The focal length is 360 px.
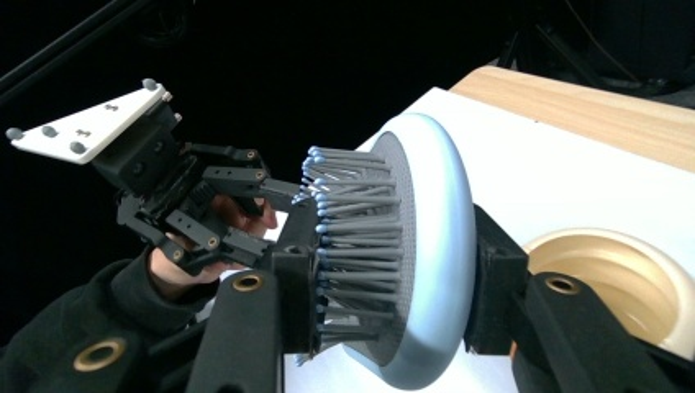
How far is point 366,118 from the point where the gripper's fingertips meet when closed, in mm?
1221

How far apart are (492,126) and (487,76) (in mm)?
162

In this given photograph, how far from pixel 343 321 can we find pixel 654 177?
14.87 inches

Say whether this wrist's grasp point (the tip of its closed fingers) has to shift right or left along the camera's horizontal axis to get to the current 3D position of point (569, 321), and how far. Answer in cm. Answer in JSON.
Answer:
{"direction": "right", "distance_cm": 2.8}

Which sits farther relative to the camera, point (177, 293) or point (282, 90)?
point (282, 90)

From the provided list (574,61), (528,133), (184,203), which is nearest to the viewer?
(184,203)

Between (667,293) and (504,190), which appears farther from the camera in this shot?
(504,190)

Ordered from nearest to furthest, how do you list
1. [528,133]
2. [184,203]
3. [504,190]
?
[184,203]
[504,190]
[528,133]

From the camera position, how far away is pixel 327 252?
0.09 meters

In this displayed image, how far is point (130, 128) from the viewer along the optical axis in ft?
0.77

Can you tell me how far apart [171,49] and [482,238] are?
1.05 metres

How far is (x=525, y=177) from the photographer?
395 mm

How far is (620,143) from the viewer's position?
0.39 meters

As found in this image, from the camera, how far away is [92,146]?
20.3 cm

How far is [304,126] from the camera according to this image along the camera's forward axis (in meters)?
1.20

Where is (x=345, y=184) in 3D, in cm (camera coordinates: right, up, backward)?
(0.0, 0.3, -9.3)

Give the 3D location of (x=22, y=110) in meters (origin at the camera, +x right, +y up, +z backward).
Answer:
(-0.740, 0.196, -0.807)

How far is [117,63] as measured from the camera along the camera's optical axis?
871mm

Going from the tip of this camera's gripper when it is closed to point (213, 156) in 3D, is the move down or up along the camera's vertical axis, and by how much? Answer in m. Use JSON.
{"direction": "up", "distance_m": 0.036}

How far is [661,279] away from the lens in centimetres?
19.8

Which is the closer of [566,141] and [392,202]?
[392,202]

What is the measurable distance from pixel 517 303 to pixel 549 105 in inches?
19.50

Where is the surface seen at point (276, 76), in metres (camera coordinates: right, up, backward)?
(-0.215, 0.367, -1.083)

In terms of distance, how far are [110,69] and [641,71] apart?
63.21 inches

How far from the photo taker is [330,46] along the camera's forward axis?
1.12 metres

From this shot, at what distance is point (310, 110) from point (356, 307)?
114.4cm

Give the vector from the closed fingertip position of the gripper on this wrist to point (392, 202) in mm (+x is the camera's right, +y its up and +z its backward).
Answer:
(3, 5, 23)
